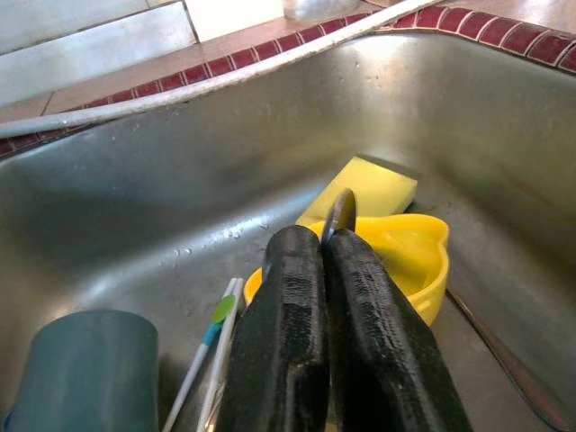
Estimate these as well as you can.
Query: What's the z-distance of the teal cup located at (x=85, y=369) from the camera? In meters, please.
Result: The teal cup located at (x=85, y=369) sits about 0.209 meters away.
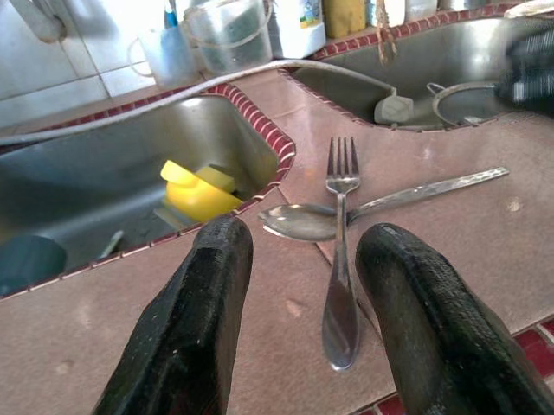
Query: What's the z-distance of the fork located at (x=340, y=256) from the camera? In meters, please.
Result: The fork located at (x=340, y=256) sits about 0.193 meters away.
